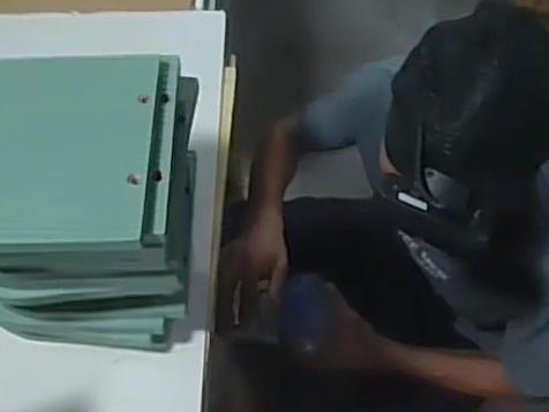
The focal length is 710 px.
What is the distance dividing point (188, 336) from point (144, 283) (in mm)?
104

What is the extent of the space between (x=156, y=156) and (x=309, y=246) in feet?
2.741

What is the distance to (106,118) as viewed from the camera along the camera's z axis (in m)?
0.458

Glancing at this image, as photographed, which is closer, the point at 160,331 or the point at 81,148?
the point at 81,148

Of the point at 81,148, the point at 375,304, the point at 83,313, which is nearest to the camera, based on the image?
the point at 81,148

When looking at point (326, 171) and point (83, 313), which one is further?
point (326, 171)

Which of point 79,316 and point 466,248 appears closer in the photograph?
point 79,316

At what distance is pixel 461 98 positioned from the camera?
25.12 inches

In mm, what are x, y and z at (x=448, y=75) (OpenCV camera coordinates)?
(160, -121, 650)

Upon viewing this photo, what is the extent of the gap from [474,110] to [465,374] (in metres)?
0.533

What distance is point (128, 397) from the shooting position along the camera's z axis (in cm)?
55.4

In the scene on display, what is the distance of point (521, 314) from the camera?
34.83 inches

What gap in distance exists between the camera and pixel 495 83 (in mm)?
628

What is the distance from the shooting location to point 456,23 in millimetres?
655

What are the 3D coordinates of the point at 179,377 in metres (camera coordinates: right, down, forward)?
(-0.073, 0.131, 0.560)

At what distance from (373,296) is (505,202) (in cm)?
61.0

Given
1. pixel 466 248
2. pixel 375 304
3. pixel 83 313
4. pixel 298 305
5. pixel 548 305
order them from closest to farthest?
1. pixel 83 313
2. pixel 466 248
3. pixel 548 305
4. pixel 298 305
5. pixel 375 304

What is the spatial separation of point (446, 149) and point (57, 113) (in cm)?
34.6

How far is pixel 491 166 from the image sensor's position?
0.651 meters

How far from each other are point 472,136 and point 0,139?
39.5cm

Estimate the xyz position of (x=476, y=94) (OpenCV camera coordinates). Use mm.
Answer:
(181, -101, 631)

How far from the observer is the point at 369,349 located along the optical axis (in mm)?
996

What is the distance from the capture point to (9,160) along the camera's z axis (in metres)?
0.441
